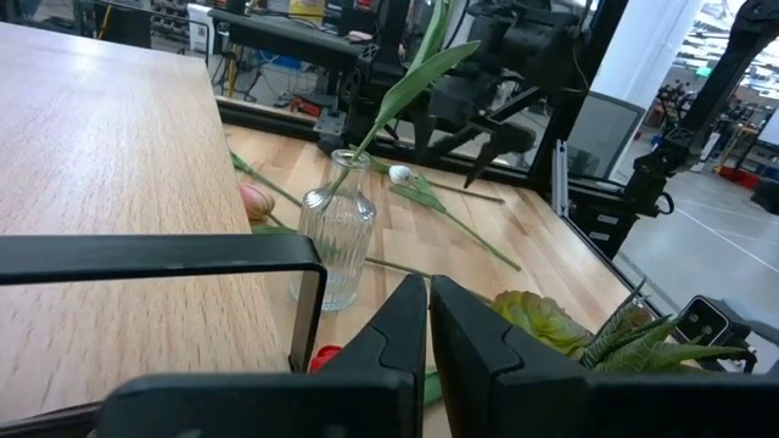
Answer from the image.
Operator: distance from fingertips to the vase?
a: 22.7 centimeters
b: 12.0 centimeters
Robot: a
